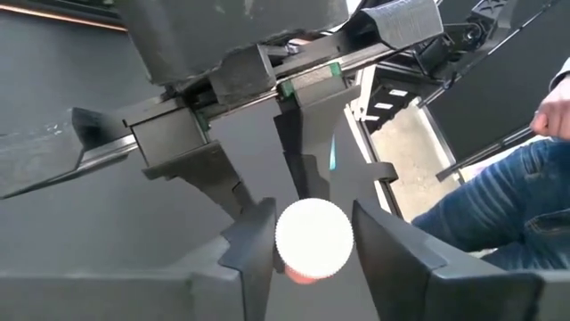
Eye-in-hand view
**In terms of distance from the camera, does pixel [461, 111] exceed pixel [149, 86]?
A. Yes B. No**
A

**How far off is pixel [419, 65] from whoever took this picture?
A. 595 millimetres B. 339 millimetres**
A

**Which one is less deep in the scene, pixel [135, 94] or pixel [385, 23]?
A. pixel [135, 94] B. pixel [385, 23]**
B

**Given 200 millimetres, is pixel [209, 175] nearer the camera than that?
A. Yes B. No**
A

